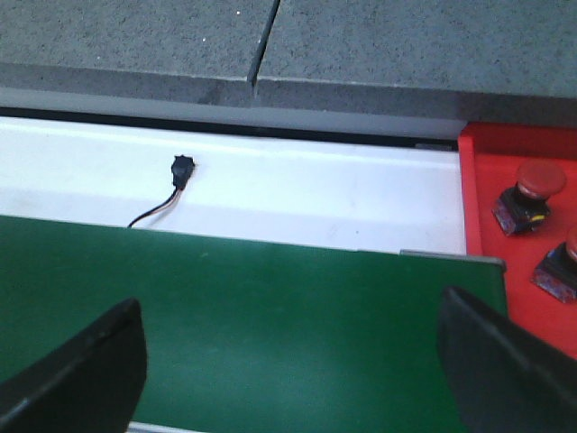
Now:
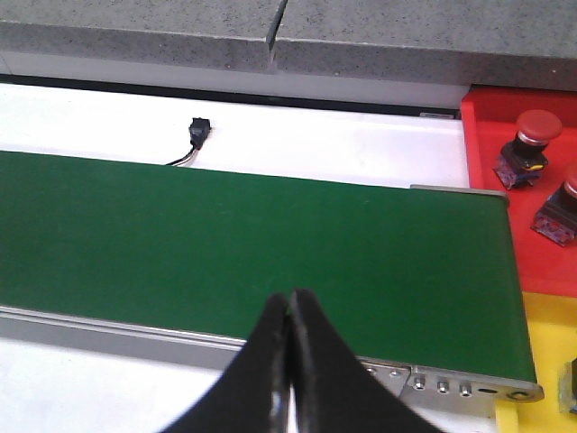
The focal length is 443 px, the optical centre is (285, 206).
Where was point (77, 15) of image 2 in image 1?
[46, 51]
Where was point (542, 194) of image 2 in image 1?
[543, 242]
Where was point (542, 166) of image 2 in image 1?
[543, 216]
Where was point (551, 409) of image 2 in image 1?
out of view
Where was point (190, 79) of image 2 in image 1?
[171, 113]
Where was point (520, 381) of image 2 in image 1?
out of view
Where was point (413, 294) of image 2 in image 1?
[403, 387]
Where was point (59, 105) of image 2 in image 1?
[36, 142]
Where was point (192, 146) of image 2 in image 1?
[175, 188]
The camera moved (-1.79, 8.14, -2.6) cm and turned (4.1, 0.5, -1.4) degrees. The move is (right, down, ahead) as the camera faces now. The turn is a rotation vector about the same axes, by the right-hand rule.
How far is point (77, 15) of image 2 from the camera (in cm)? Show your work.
Match in image 1: (46, 51)
Lens distortion: small
Without the rotation = (46, 51) rotated by (-4.1, -0.5, 1.4) degrees = (50, 79)
Disparity in y = 79 - 15 = 64 px
Pixels from centre = 79 - 206 = -127 px
Depth = (focal length * move down - pixels from centre * move ahead) / disparity = (443 * 8.14 - (-127) * (-2.6)) / 64 = (3606.02 - 330.2) / 64 = 3275.82 / 64 = 51.2 cm
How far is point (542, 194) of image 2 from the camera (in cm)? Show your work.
Match in image 1: (543, 242)
Lens distortion: small
Without the rotation = (543, 242) rotated by (-4.1, -0.5, 1.4) degrees = (539, 280)
Disparity in y = 280 - 194 = 86 px
Pixels from centre = 280 - 206 = 74 px
Depth = (focal length * move down - pixels from centre * move ahead) / disparity = (443 * 8.14 - 74 * (-2.6)) / 86 = (3606.02 - (-192.4)) / 86 = 3798.42 / 86 = 44.2 cm
